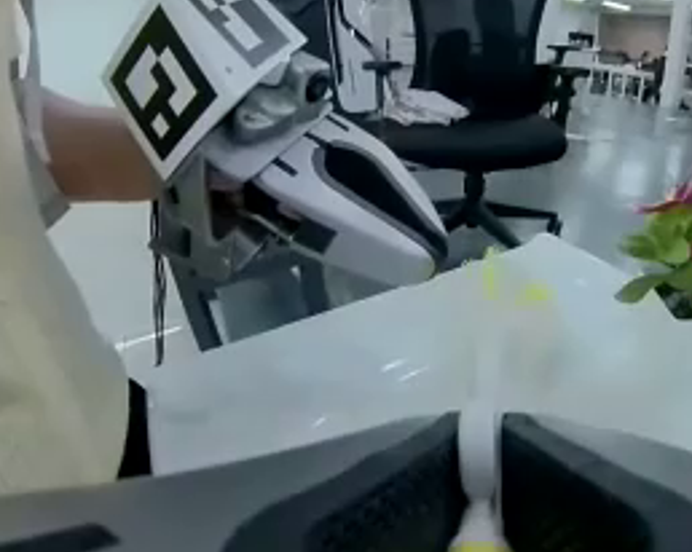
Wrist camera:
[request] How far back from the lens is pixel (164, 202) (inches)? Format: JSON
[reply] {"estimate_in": 9}
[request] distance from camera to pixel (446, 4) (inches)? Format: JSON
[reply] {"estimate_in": 46}
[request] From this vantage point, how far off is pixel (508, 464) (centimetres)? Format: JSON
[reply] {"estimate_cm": 10}
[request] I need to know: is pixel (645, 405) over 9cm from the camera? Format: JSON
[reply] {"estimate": true}
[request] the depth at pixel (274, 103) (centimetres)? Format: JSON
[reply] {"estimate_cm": 20}
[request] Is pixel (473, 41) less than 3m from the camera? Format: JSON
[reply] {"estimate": true}
